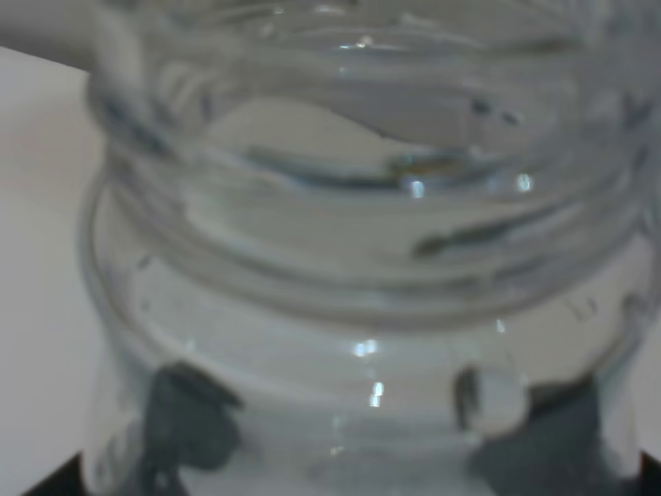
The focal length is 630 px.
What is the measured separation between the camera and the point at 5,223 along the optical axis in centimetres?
28.0

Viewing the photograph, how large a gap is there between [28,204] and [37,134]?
5.6 centimetres

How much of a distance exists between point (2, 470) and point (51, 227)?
11.5 centimetres

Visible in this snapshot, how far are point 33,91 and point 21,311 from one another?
16.4 cm

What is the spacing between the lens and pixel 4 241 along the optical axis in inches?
10.73

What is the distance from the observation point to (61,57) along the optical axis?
392mm

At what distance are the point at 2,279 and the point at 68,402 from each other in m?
0.07

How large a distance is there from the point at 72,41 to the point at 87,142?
0.300ft

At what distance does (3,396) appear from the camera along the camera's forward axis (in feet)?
0.72

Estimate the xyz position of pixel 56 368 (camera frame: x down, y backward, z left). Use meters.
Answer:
(0.043, -0.231, 0.101)

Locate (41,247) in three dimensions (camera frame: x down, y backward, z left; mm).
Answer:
(-1, -273, 125)

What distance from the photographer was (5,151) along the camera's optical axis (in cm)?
31.6

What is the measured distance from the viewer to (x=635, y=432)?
238 mm

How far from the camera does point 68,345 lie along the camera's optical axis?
0.783ft

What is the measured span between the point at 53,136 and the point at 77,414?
0.558ft

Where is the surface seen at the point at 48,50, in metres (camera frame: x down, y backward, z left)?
(-0.123, -0.393, 0.176)

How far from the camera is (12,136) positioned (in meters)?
0.33

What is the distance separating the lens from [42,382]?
0.741 feet
